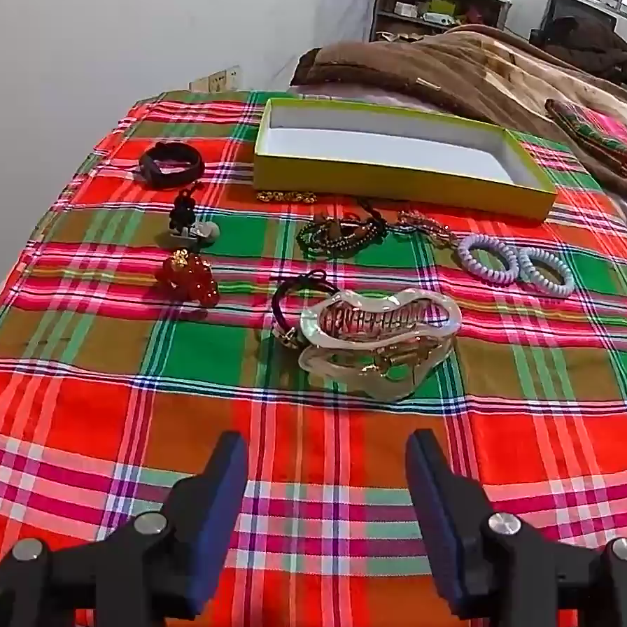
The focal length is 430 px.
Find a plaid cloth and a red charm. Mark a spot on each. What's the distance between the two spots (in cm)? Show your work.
Plaid cloth: pixel (92, 392), depth: about 20.6 cm
Red charm: pixel (185, 273), depth: about 24.2 cm
Difference across the image: about 8.0 cm
Depth difference = 24.2 - 20.6 = 3.6 cm
Straight-line distance = sqrt(difference across the image^2 + depth difference^2) = sqrt(8.0^2 + 3.6^2) = 8.8 cm
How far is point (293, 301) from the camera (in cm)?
26.7
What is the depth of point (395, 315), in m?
0.224
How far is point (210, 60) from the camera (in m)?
1.122
